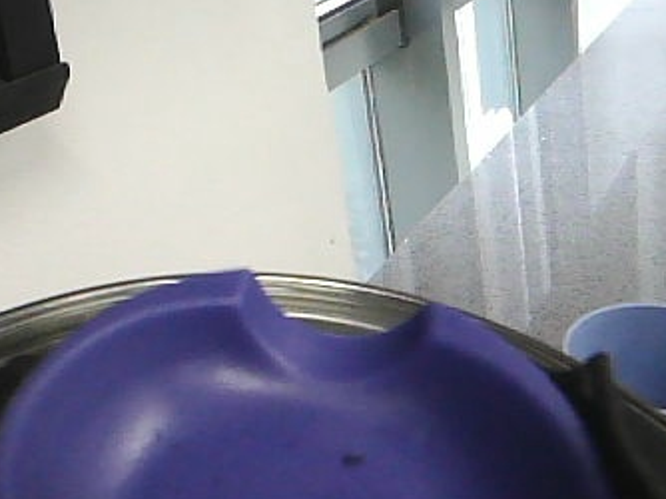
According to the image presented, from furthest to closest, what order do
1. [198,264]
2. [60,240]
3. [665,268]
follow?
[665,268] > [198,264] > [60,240]

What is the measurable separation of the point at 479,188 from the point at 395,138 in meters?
0.73

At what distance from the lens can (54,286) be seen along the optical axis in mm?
578

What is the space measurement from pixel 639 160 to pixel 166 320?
43.17 inches

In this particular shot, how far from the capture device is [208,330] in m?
0.10

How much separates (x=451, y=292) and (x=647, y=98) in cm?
59.4

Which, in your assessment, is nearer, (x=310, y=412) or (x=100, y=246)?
(x=310, y=412)

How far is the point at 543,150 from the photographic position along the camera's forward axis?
3.935 ft

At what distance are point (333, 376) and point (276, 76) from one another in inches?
26.91

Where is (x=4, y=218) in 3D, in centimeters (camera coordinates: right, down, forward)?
(-18.0, -1.7, 53.7)

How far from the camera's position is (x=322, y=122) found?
2.766 ft

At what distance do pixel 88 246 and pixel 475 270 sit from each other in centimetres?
43.2

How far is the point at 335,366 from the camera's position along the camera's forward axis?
103 mm

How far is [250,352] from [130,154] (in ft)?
1.78

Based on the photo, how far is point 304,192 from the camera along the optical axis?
829 millimetres

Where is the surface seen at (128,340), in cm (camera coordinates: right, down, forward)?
(-2.0, 0.9, 9.9)

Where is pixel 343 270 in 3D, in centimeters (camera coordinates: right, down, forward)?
(1.0, 1.9, 91.2)

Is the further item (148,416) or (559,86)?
(559,86)

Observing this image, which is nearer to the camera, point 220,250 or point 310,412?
point 310,412

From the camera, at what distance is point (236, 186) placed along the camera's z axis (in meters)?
0.74

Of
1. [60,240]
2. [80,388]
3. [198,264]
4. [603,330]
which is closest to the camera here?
[80,388]

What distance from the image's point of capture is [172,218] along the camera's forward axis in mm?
672

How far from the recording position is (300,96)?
806 mm
